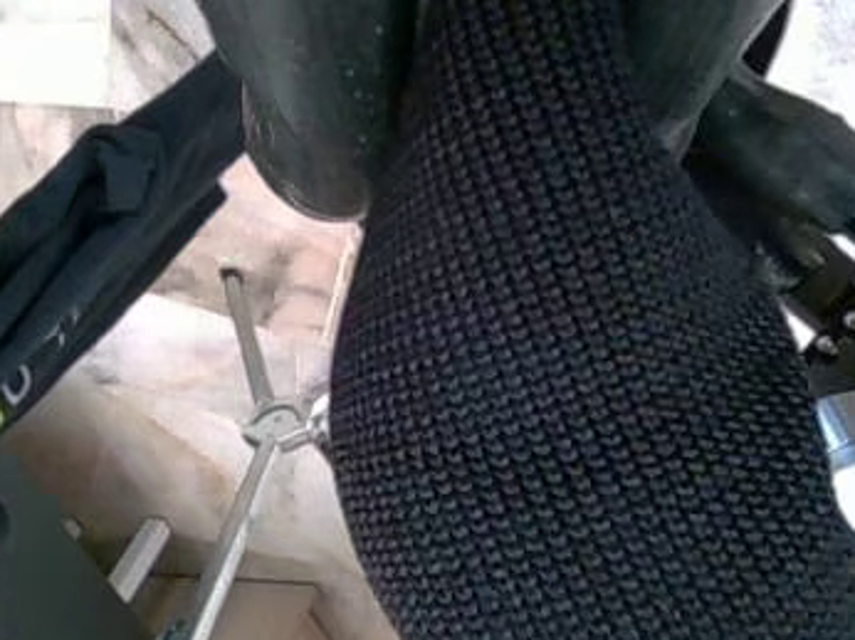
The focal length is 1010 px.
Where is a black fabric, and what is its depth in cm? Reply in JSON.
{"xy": [606, 547], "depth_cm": 5.7}
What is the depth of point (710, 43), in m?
0.068
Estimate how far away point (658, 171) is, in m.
0.060
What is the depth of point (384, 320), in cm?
6.3
